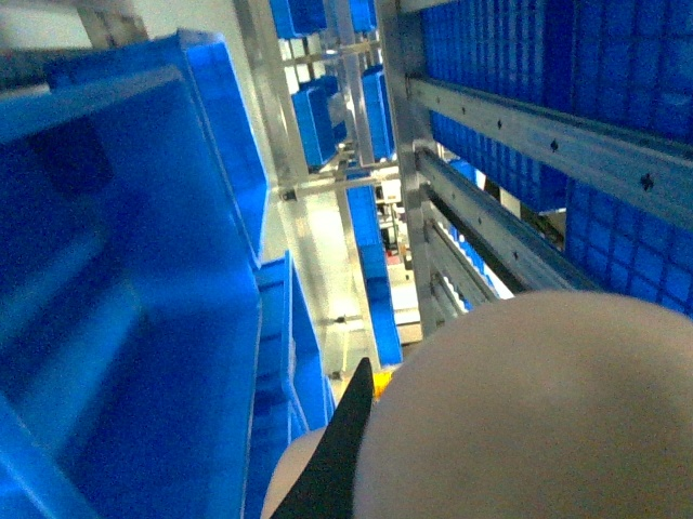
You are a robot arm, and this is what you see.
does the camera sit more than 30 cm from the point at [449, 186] yes
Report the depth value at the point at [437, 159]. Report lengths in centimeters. 94.4 cm
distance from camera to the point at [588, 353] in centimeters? 7.3 cm
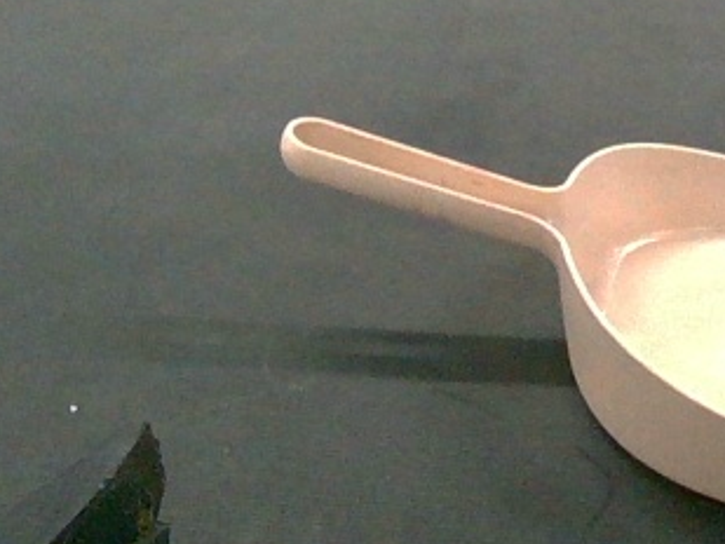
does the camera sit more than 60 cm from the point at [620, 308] no
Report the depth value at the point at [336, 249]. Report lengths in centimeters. 51.8 cm
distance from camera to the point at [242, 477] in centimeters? 38.3 cm
